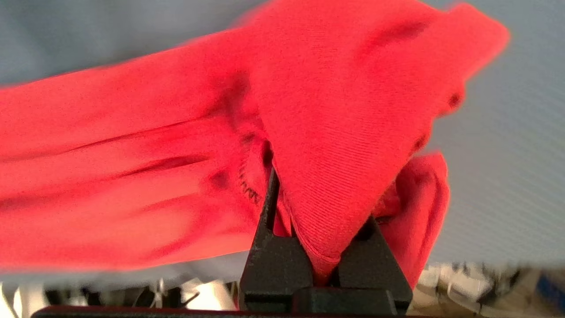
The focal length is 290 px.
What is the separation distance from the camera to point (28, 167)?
19.8 centimetres

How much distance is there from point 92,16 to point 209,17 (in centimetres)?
8.1

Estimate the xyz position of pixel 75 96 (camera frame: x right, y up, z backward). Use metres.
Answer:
(-0.134, 0.041, -0.181)

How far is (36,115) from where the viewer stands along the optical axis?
184 mm

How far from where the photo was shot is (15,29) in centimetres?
19.4

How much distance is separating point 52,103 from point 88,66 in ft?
0.12

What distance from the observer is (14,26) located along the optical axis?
0.19 metres

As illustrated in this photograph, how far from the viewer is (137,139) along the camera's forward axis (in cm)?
19.0

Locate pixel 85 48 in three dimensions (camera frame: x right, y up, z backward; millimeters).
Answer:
(-141, 79, -199)

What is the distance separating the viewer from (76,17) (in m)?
0.19

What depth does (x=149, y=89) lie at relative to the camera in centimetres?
17.6

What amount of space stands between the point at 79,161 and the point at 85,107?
40mm

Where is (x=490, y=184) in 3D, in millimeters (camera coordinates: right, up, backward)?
(164, -19, -223)

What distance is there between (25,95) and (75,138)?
0.133ft

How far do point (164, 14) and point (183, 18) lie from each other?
0.63 inches

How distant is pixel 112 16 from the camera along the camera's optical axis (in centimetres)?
19.5

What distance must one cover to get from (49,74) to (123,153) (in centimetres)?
8.4

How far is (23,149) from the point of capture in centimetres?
19.4
